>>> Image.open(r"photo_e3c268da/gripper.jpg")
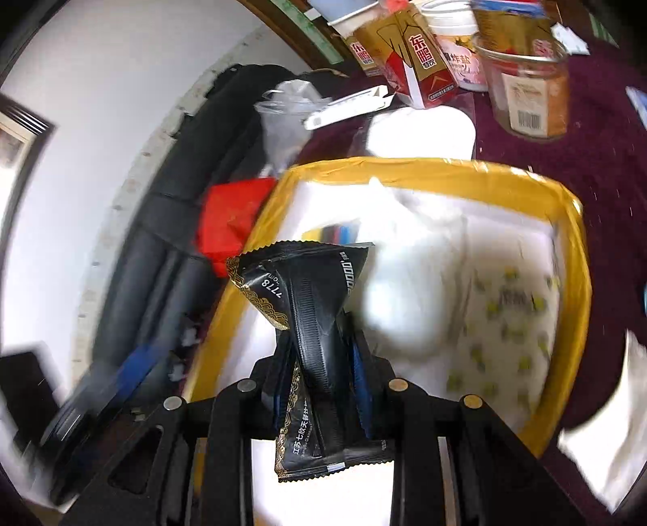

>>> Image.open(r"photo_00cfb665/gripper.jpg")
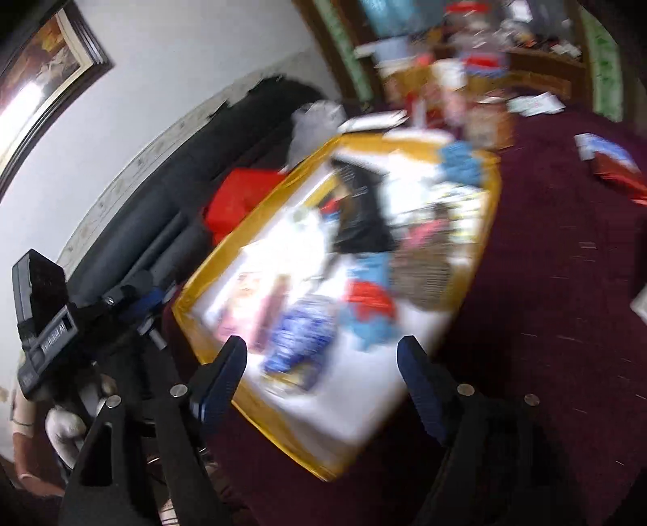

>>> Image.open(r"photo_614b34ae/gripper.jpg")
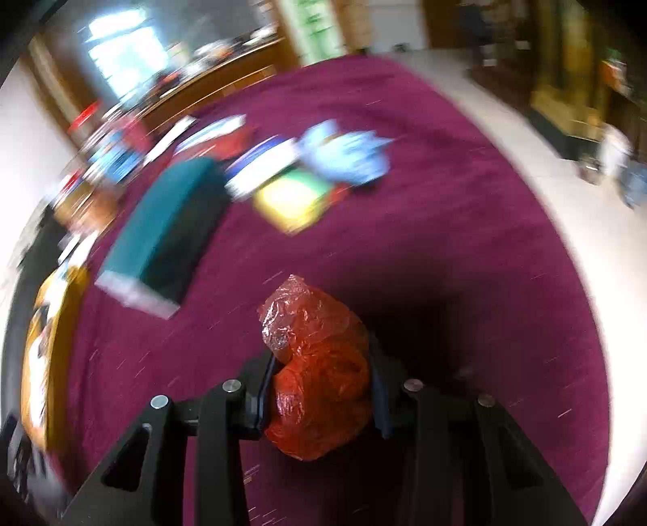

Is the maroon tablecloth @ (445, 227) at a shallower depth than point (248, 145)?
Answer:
Yes.
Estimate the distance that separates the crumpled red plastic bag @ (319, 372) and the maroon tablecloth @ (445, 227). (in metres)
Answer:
Around 0.123m.
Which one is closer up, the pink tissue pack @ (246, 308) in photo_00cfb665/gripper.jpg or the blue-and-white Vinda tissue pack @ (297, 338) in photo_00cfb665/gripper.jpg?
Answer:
The blue-and-white Vinda tissue pack.
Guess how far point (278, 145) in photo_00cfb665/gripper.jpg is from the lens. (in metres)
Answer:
Around 1.107m.
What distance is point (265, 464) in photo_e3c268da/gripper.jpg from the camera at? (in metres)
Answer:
Around 0.162m.
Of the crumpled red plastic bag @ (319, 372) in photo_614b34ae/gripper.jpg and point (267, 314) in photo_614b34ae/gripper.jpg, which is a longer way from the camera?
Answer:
Point (267, 314) in photo_614b34ae/gripper.jpg.
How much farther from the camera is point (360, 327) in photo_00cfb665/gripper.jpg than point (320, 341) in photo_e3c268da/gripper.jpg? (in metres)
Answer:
0.060m.
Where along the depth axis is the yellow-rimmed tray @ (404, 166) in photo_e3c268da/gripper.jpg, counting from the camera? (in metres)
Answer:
Around 0.145m.
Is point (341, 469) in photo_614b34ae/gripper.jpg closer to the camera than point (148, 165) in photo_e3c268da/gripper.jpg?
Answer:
Yes.
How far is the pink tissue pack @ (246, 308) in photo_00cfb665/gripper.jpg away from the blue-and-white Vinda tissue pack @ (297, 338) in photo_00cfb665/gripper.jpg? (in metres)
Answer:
Around 0.063m.
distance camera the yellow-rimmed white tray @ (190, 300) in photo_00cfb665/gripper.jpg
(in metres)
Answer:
Around 0.245m.
